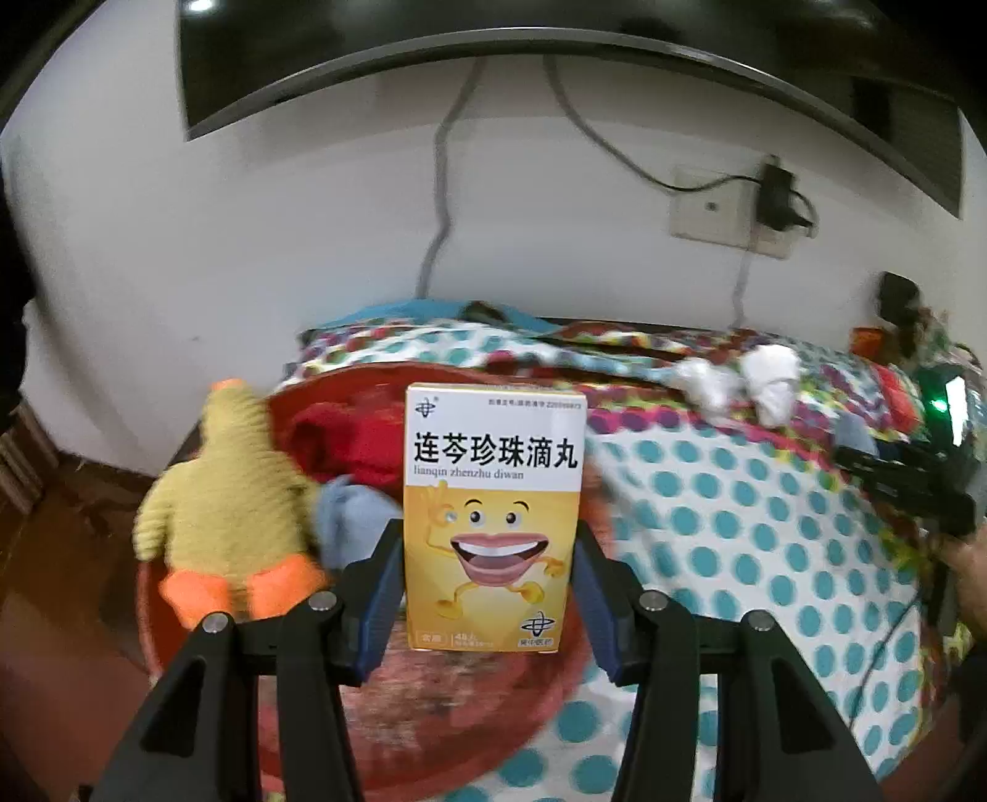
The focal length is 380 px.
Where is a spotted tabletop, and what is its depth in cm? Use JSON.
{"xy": [728, 543], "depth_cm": 21.8}
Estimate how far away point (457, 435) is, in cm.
10.5
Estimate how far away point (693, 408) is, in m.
0.314
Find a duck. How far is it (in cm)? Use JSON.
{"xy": [223, 512], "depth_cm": 17.2}
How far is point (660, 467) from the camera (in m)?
0.272
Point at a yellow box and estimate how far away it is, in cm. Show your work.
Position in the image: (494, 519)
Edges: (403, 516), (577, 523)
Span in pixels = √((577 − 403)² + (523 − 516)²) = 174 px
True span ≈ 5.1 cm
Distance = focal length × true span ÷ span in pixels = 380 × 5.1 ÷ 174 = 11.1 cm
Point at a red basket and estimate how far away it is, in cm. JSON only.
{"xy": [432, 704], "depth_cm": 16.2}
